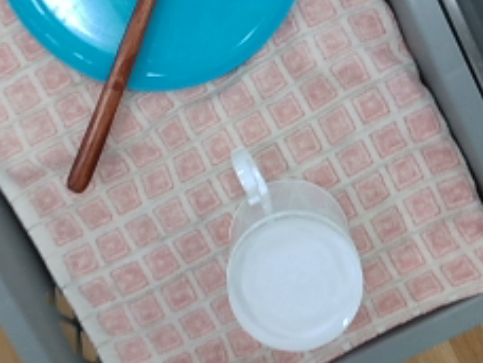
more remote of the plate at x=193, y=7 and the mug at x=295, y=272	The plate
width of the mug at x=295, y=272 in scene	6 centimeters
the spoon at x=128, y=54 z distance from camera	36 centimeters
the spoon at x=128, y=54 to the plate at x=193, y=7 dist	5 centimeters
